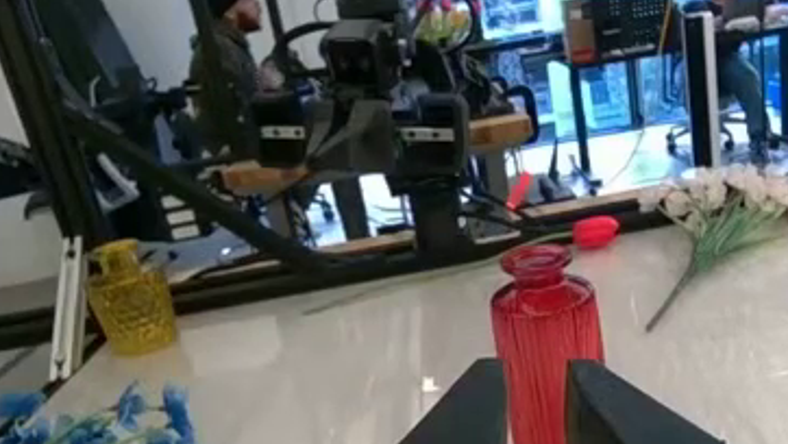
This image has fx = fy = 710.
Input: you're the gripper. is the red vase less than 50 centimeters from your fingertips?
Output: Yes.
